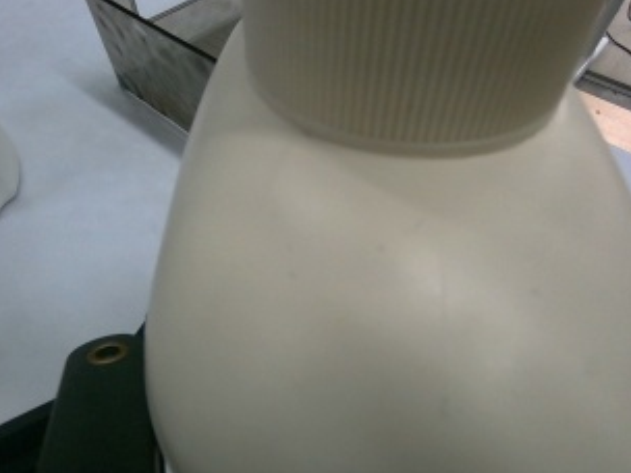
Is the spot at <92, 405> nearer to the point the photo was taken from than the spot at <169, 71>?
Yes

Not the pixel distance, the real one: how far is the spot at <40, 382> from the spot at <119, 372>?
17.1 cm

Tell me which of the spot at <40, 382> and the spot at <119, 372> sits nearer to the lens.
The spot at <119, 372>

